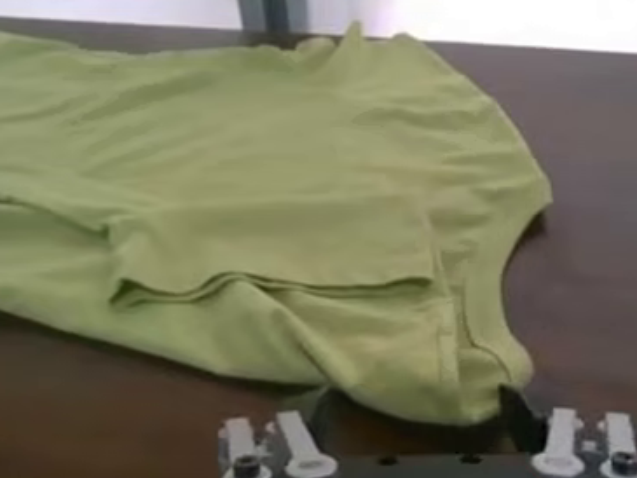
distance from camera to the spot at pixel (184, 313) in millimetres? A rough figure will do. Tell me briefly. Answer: The depth is 310 millimeters.
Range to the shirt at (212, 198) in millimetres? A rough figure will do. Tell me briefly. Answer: 388 millimeters, roughly.
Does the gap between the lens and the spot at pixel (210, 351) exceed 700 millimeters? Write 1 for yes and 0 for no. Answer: 0
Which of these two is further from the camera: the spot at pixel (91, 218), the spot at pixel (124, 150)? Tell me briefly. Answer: The spot at pixel (124, 150), it's more distant.
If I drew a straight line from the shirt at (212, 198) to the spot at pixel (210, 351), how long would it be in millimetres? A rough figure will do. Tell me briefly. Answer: The distance is about 128 millimeters.
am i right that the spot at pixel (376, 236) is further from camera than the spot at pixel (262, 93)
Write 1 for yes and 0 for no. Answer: 0
